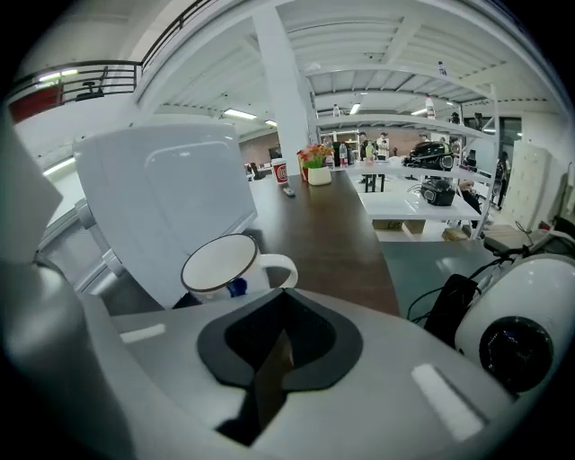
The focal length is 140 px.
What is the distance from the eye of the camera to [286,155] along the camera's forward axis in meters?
0.977

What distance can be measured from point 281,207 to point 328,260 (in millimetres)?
268

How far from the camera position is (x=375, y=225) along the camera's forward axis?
139.8 cm

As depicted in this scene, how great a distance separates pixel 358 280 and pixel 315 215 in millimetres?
207

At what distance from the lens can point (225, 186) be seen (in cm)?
24.7

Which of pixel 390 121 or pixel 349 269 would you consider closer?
pixel 349 269

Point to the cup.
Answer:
(225, 266)

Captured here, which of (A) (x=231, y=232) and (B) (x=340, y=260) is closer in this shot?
(B) (x=340, y=260)

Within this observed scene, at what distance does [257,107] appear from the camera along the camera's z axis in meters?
3.010

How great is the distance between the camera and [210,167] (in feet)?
0.694

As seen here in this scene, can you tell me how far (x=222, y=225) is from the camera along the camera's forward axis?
24.1 centimetres

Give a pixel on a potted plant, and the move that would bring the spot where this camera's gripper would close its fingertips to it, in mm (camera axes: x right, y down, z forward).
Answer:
[316,171], offset (140, -296, 456)

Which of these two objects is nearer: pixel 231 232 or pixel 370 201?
pixel 231 232

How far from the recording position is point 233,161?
26.6 centimetres

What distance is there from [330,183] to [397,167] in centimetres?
79.6

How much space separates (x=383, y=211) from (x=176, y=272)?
135.6cm

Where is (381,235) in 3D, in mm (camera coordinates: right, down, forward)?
(1033, 101, 1297)

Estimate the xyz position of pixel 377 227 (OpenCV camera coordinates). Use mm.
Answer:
(1062, 14, 1403)

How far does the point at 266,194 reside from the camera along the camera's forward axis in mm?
594
